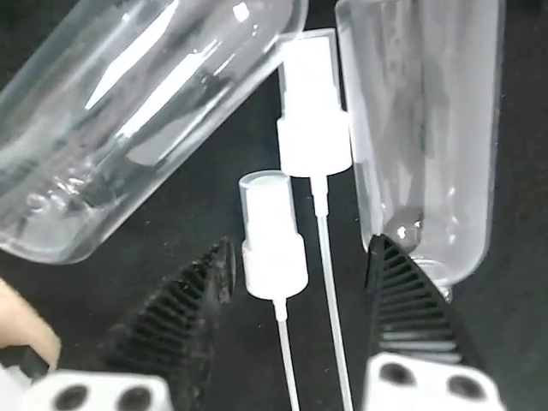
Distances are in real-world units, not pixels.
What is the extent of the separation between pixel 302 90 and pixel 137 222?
2.88 inches

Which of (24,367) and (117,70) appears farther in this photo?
(24,367)

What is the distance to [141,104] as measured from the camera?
0.407 ft

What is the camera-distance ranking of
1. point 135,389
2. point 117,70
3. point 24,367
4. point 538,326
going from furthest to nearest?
point 538,326
point 24,367
point 117,70
point 135,389

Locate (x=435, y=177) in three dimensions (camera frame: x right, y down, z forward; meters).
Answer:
(0.067, -0.010, 0.156)

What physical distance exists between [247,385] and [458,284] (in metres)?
0.11

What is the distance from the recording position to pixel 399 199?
0.16 metres

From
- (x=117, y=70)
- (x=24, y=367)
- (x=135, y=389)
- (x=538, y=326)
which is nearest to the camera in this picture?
(x=135, y=389)

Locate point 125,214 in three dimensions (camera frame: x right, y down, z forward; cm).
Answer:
(-5.0, 0.5, 13.6)

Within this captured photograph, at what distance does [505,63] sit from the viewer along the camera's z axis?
144 mm

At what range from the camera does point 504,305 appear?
19.1cm

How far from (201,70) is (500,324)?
0.19m

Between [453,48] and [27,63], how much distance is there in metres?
0.14

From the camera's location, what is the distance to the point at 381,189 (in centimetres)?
15.3

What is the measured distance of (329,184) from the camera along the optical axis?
149mm

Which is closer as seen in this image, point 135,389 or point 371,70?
point 135,389

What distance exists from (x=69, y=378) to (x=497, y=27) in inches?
6.53

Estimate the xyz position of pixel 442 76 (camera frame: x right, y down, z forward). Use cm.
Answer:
(6.3, -4.5, 14.1)

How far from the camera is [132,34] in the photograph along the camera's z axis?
0.379 feet

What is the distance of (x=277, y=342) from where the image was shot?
0.560 ft

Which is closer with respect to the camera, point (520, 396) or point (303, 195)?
point (303, 195)

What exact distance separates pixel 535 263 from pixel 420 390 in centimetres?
14.9

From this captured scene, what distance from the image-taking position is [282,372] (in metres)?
0.18
